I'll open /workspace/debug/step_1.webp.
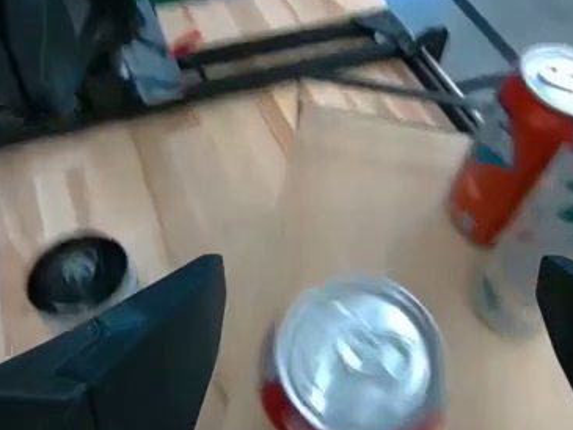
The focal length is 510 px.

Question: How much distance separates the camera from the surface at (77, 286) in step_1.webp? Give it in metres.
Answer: 0.298

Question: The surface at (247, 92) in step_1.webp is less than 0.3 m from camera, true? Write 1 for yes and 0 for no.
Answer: 0

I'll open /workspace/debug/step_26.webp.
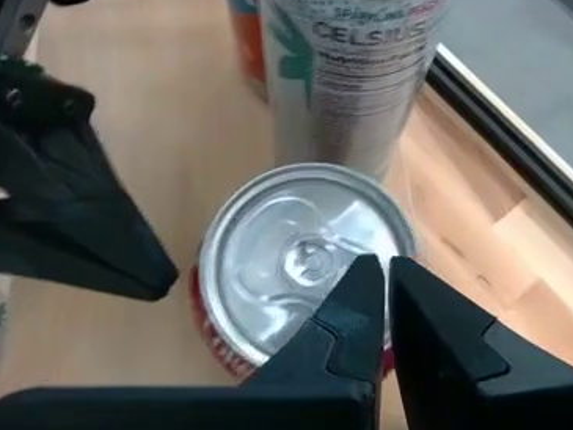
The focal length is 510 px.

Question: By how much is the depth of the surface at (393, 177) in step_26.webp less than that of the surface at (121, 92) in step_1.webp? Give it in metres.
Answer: 0.295

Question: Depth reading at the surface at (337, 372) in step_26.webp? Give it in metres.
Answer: 0.061

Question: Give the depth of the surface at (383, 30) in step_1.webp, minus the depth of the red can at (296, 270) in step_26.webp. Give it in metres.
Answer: 0.525

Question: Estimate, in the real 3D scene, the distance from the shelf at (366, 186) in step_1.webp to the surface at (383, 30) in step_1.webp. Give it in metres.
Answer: 0.377

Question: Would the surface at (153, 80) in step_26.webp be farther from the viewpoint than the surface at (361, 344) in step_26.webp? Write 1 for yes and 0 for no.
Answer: 1

